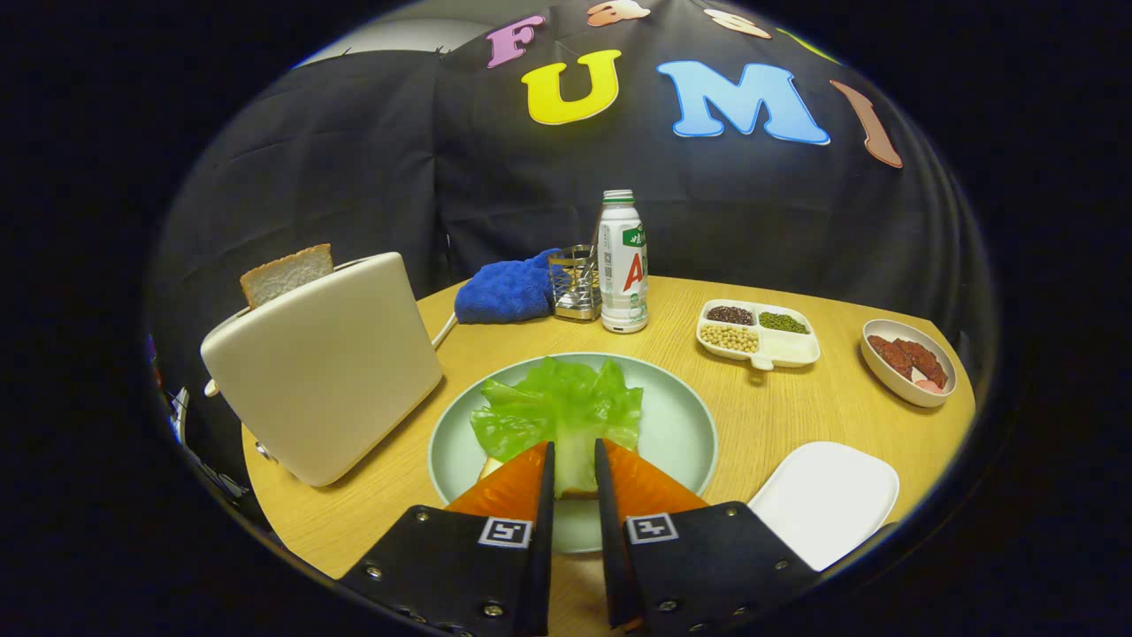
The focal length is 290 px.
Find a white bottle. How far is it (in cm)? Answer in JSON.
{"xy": [623, 250], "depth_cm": 33.3}
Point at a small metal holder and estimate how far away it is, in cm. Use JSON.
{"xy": [576, 281], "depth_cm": 41.9}
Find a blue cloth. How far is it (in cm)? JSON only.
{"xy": [505, 295], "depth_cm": 43.2}
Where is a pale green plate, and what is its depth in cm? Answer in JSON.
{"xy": [677, 445], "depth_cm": 19.2}
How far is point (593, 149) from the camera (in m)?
0.583
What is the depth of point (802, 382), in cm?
24.0
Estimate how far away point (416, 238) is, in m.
0.923
